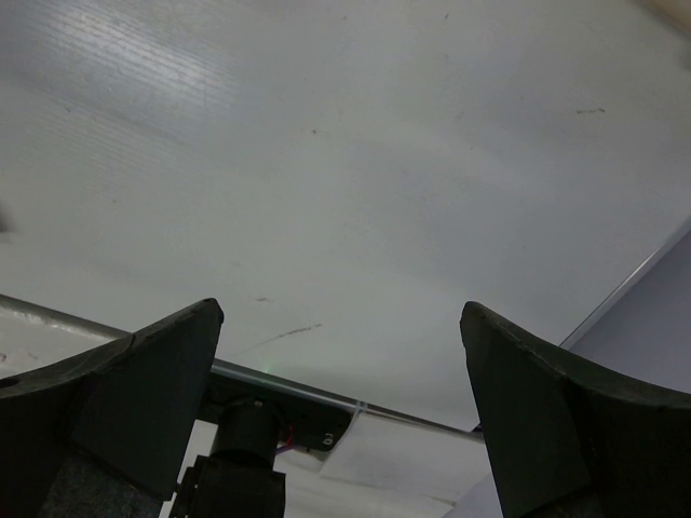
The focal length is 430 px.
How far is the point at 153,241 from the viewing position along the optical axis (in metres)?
0.337

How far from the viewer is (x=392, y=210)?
318 mm

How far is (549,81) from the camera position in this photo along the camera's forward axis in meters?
0.263

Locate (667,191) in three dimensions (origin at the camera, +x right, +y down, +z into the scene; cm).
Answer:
(22.7, -4.7, 30.4)

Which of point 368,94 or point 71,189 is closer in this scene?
point 368,94

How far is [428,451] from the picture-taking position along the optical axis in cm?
48.6

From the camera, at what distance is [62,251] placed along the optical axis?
13.57 inches

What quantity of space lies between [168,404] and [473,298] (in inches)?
11.63

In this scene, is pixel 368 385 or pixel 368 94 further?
pixel 368 385

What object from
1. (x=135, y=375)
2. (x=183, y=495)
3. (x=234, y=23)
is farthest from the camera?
(x=183, y=495)

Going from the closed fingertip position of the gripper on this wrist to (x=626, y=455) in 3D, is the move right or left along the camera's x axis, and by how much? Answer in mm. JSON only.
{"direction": "right", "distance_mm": 44}

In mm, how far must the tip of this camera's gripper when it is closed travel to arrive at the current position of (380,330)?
245

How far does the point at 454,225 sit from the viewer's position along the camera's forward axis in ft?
1.062

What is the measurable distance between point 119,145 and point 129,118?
0.022 m

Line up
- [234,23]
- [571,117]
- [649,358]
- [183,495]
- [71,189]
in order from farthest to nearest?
[649,358] > [183,495] > [71,189] > [571,117] > [234,23]

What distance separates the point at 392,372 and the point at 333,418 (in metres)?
0.090

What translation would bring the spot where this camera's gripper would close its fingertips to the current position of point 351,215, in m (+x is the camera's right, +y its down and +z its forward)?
(0.003, -0.050, 0.171)

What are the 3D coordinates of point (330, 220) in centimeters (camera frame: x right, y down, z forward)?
(-1.8, -2.7, 32.3)

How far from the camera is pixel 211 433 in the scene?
505mm

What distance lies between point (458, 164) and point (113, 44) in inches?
9.12

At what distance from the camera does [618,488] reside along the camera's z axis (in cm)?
6.4

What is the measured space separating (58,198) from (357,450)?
38.9 centimetres

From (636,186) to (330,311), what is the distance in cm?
25.5

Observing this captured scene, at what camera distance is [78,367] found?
0.085m

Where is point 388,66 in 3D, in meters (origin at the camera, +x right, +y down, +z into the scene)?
(0.021, -0.117, 0.260)

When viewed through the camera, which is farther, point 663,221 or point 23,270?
point 23,270

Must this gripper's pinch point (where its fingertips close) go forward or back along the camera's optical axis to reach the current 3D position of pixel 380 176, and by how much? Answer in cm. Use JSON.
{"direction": "forward", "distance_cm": 15.3}
